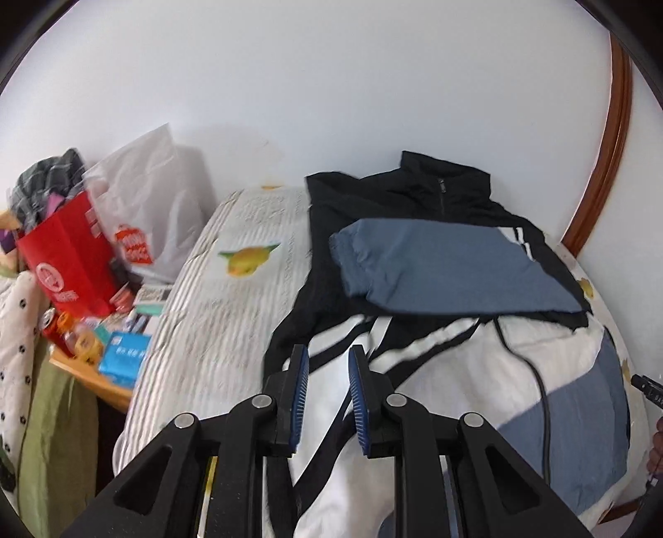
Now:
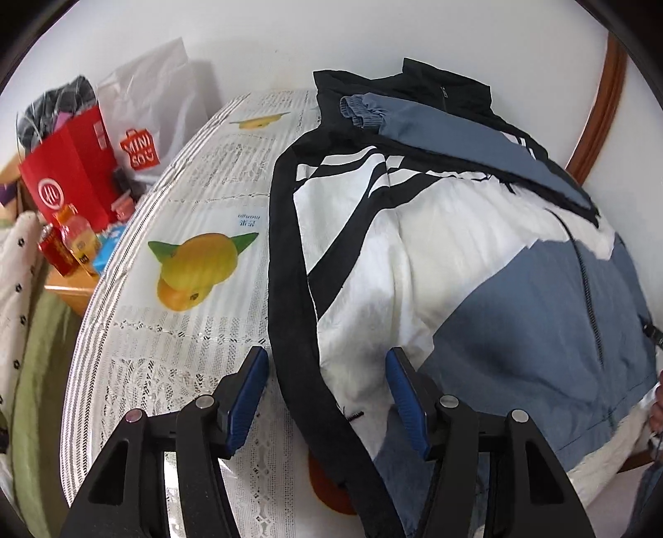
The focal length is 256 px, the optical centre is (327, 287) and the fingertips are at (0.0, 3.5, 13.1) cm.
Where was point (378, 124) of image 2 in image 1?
[366, 290]
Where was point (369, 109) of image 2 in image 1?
[359, 261]
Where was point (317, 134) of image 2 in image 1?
[301, 317]
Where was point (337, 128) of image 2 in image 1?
[323, 300]
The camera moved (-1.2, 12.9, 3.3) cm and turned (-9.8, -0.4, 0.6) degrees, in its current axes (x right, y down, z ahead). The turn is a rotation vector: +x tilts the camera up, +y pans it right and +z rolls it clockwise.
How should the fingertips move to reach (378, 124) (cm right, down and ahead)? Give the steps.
Same point in image 1: (366, 290)
Lens distortion: too large to triangulate
Depth ≈ 22.6 cm
Right of the camera ≈ 5.4 cm
Down from the camera ≈ -17.2 cm
From the fingertips = (right, down, depth) − fingertips = (5.4, -17.2, 22.6) − (0.0, 3.5, 13.1) = (5.4, -20.7, 9.5) cm
Between the fingers? no
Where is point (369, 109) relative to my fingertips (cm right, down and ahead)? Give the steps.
Same point in image 1: (359, 261)
Lens distortion: too large to triangulate
Depth ≈ 23.8 cm
Right of the camera ≈ 4.8 cm
Down from the camera ≈ -20.4 cm
From the fingertips = (right, down, depth) − fingertips = (4.8, -20.4, 23.8) − (0.0, 3.5, 13.1) = (4.8, -23.9, 10.7) cm
Between the fingers? no
